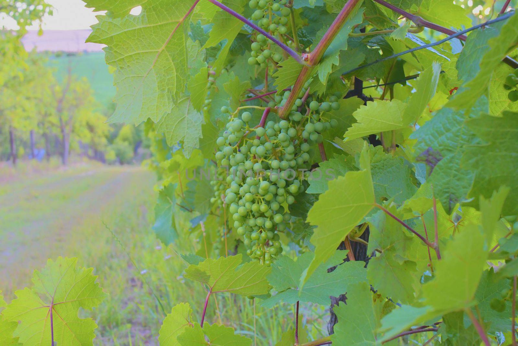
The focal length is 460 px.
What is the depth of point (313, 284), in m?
0.538
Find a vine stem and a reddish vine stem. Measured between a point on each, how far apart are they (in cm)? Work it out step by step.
Vine stem: at (406, 226), depth ≈ 40.4 cm
Reddish vine stem: at (435, 228), depth ≈ 40.2 cm
Gap in the image plane ≈ 2.5 cm
Depth gap = 40.4 - 40.2 = 0.2 cm
Distance = √(gap in the image plane² + depth gap²) = √(2.5² + 0.2²) = 2.5 cm
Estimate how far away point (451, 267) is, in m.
0.292
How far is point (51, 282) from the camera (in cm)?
59.6
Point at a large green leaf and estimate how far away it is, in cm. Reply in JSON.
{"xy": [340, 211], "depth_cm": 37.6}
